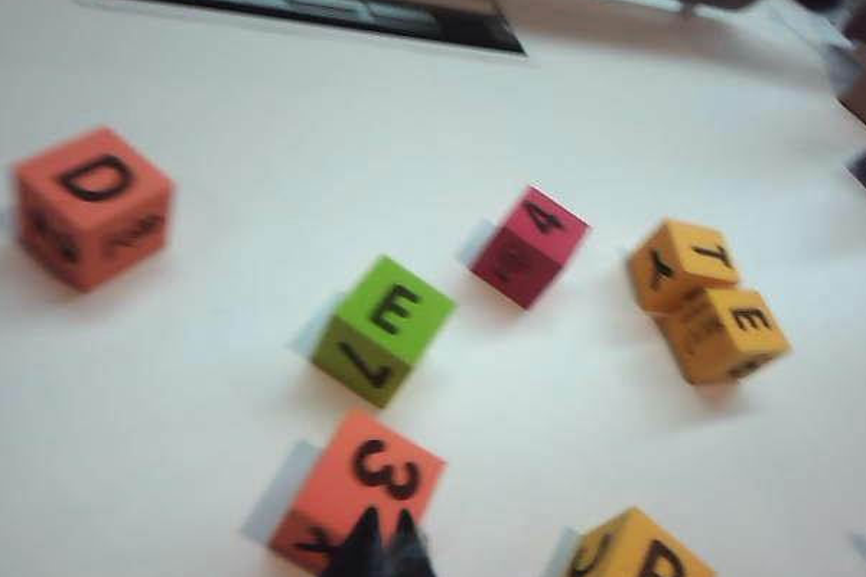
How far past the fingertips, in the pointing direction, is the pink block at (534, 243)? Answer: 30.2 cm
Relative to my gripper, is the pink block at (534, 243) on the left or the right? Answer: right
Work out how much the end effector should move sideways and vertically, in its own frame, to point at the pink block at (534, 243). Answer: right 5.9 cm, down 10.2 cm
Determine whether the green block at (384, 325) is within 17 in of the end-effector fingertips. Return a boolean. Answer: true
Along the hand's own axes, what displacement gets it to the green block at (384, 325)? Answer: left 2.6 cm, down 10.4 cm, forward 21.1 cm
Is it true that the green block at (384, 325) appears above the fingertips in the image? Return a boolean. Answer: true
